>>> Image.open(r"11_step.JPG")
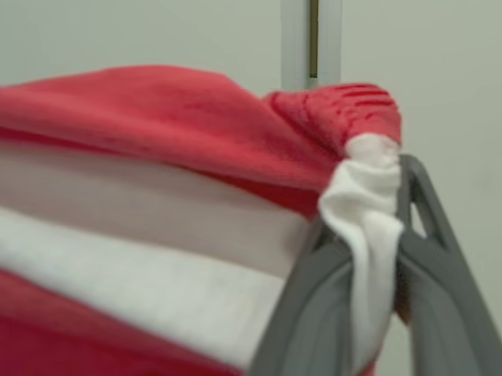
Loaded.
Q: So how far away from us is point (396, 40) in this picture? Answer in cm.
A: 64.7 centimeters.
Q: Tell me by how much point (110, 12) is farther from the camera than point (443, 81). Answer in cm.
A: 17.6 centimeters.
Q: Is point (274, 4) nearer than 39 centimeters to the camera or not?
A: No.
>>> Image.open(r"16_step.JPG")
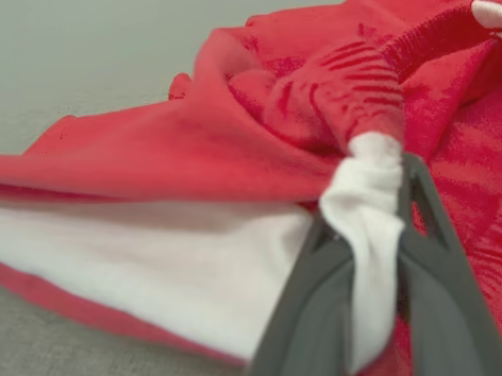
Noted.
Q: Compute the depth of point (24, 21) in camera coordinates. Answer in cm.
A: 87.3 centimeters.
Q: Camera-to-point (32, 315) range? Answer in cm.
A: 23.6 centimeters.
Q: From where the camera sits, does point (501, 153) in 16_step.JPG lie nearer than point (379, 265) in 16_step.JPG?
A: No.
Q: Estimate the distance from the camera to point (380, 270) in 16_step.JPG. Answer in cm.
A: 7.8 centimeters.
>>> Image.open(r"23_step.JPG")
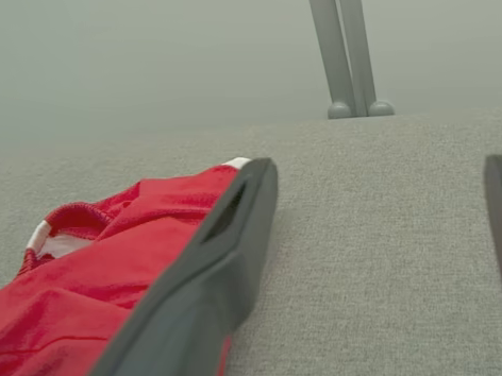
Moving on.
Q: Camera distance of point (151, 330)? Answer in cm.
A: 7.5 centimeters.
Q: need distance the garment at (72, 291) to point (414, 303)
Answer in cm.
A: 18.3 centimeters.
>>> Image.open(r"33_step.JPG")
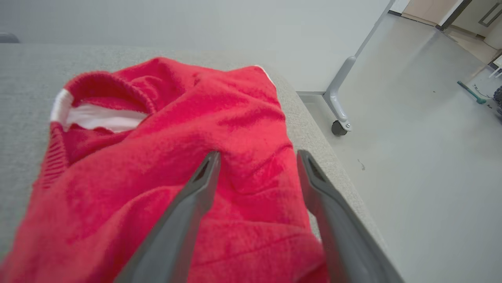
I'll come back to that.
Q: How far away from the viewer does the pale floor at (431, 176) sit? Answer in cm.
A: 73.7 centimeters.
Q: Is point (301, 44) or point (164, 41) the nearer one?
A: Point (164, 41).
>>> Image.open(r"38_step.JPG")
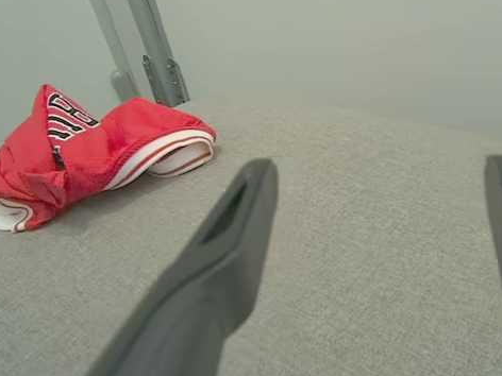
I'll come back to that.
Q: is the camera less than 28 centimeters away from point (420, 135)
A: No.
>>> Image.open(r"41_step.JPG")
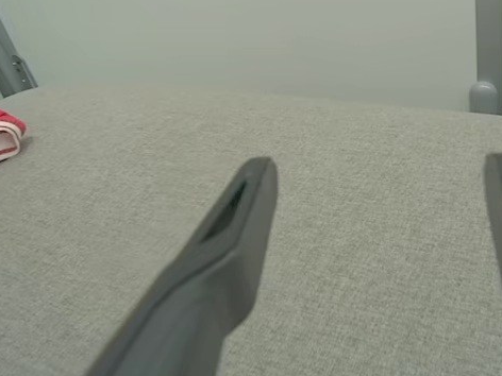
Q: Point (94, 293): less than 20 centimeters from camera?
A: No.
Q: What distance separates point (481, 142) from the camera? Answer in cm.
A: 35.0 centimeters.
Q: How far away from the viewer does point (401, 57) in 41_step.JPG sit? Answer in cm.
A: 69.6 centimeters.
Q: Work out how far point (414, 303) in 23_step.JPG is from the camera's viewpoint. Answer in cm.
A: 29.9 centimeters.
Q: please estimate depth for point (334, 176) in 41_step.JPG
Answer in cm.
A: 35.0 centimeters.
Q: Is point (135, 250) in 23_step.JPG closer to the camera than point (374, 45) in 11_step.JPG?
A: Yes.
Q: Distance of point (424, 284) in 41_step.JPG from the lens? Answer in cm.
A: 25.9 centimeters.
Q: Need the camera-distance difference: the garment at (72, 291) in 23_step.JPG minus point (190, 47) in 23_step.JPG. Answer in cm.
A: -55.9 centimeters.
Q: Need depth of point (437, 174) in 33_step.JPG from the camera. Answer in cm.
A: 75.2 centimeters.
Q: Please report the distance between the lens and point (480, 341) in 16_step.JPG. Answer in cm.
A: 6.2 centimeters.
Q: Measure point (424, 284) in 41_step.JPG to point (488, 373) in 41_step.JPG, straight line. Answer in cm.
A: 5.5 centimeters.
